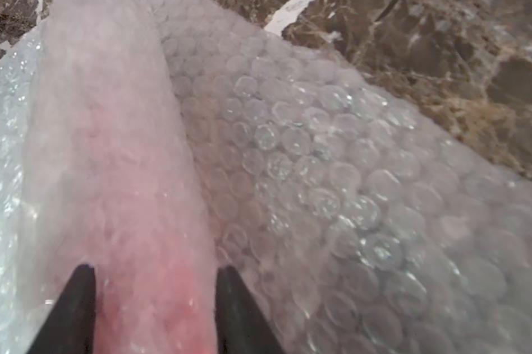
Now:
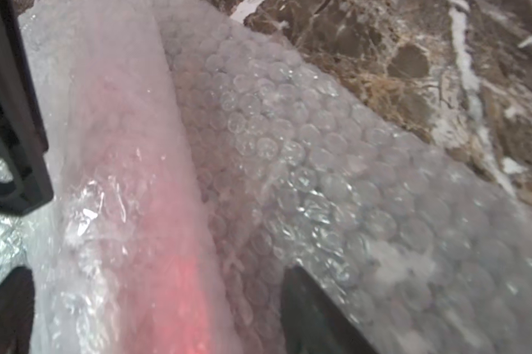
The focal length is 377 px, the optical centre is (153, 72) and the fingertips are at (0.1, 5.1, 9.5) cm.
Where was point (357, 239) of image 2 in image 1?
[471, 345]
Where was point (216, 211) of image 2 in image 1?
[255, 285]
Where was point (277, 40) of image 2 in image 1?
[327, 55]
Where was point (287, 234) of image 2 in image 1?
[362, 331]
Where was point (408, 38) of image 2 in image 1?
[513, 50]
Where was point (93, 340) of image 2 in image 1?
out of view
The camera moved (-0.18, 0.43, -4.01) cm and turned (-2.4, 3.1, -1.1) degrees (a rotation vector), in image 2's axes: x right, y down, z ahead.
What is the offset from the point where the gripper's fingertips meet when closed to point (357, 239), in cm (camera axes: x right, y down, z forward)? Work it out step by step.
Same point in image 1: (471, 345)
Lens distortion: small
Corrected for the turn = (471, 345) rotated by (2.4, -3.1, 1.1) degrees = (425, 316)
Parallax in y = 316 − 239 = 77 px
Pixels from centre = 316 − 72 = 244 px
Depth = (focal length × move down − pixels from centre × move ahead) ÷ parallax = (377 × 0.43 − 244 × (-4.01)) ÷ 77 = (162.11 − (-978.44)) ÷ 77 = 1140.55 ÷ 77 = 14.8 cm
Right of the camera ≈ 8.0 cm
Down from the camera ≈ 6.1 cm
From the fingertips = (right, down, depth) − fingertips = (8.0, 6.1, 14.8) − (0.1, 5.1, 9.5) = (7.9, 1.0, 5.3) cm
Between the fingers? no
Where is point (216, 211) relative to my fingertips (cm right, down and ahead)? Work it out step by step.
Same point in image 1: (255, 285)
Lens distortion: small
Corrected for the turn = (255, 285) rotated by (2.4, -3.1, 1.1) degrees = (228, 264)
Parallax in y = 264 − 211 = 53 px
Pixels from centre = 264 − 72 = 192 px
Depth = (focal length × move down − pixels from centre × move ahead) ÷ parallax = (377 × 0.43 − 192 × (-4.01)) ÷ 53 = (162.11 − (-769.92)) ÷ 53 = 932.03 ÷ 53 = 17.6 cm
Right of the camera ≈ 2.9 cm
Down from the camera ≈ 6.0 cm
From the fingertips = (right, down, depth) − fingertips = (2.9, 6.0, 17.6) − (0.1, 5.1, 9.5) = (2.8, 0.9, 8.1) cm
Between the fingers? no
